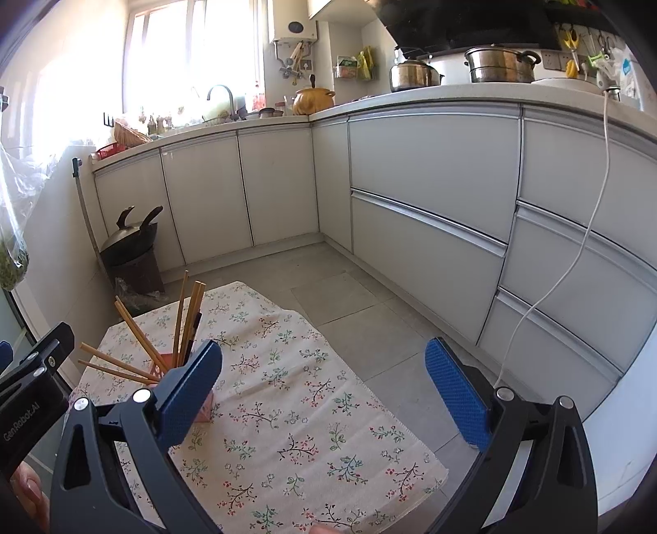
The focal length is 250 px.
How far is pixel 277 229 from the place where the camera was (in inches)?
55.39

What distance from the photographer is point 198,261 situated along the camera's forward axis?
1277 mm

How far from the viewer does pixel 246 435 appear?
0.306 metres

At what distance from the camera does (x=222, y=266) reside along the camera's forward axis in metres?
1.364

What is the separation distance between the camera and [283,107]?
1.477m

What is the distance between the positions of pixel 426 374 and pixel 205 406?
24.15 inches

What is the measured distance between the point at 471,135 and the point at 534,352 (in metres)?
0.545

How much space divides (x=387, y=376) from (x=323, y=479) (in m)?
0.486

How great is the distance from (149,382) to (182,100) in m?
1.834

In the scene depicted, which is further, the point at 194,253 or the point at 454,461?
the point at 194,253

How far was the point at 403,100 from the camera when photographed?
592mm

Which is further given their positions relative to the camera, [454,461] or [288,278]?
[288,278]

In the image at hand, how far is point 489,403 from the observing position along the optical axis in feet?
0.207

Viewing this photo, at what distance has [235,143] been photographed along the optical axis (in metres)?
1.093

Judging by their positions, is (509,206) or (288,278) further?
(288,278)

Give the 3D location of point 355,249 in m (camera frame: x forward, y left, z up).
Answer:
(1.185, -0.145, 0.102)

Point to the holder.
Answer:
(207, 411)

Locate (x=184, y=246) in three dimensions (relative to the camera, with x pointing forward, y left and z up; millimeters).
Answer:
(1203, 745, 136)
